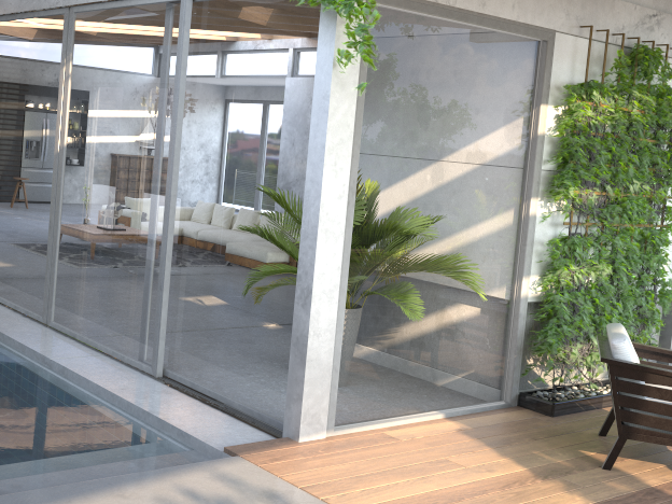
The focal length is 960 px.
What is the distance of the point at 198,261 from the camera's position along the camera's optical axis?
653 centimetres

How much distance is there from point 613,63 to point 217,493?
4235 millimetres

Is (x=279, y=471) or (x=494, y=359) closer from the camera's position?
(x=279, y=471)

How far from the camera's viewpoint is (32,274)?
8347 mm

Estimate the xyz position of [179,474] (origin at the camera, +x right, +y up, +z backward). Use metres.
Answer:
(-0.80, -1.13, -4.88)

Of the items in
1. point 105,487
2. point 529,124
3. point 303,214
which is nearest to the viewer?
point 105,487

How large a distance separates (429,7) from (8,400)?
3.65m

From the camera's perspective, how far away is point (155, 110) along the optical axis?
680 centimetres

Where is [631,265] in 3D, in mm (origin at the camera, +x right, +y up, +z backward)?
(2225, -95, -7419)

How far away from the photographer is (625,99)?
7.02 m

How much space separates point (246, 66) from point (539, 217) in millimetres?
2347

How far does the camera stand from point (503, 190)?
660 cm

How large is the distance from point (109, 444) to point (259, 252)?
148 cm

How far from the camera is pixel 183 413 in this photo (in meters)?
6.02

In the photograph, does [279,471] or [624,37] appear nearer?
[279,471]

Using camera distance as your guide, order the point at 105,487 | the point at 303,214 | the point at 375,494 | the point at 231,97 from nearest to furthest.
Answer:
the point at 105,487
the point at 375,494
the point at 303,214
the point at 231,97

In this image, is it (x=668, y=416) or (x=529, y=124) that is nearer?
(x=668, y=416)

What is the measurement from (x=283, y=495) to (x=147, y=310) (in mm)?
2524

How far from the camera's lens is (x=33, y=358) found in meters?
7.23

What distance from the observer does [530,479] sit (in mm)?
5392

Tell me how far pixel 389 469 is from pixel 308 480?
21.3 inches

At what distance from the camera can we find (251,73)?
19.9 ft

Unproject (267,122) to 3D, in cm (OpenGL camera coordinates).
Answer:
(-43, 82, -596)
